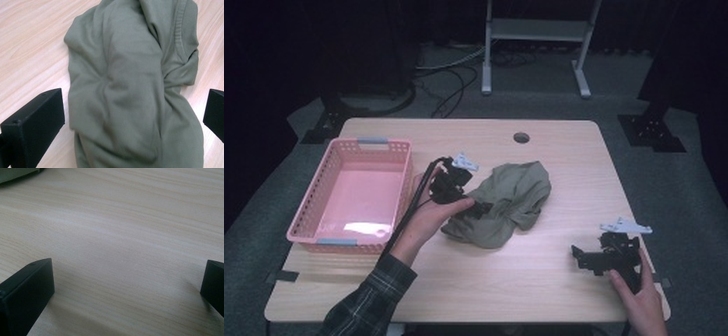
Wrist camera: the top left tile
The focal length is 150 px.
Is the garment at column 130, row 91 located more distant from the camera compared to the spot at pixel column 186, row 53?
Nope.

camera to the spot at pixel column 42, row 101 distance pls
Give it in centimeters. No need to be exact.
8 cm.

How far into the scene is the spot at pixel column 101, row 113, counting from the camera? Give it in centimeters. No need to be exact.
14 cm.

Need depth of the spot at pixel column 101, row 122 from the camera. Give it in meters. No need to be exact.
0.14 m.

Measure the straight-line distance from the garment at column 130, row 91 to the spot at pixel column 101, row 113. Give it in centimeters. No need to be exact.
3 cm.

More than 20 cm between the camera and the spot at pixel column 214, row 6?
Yep.

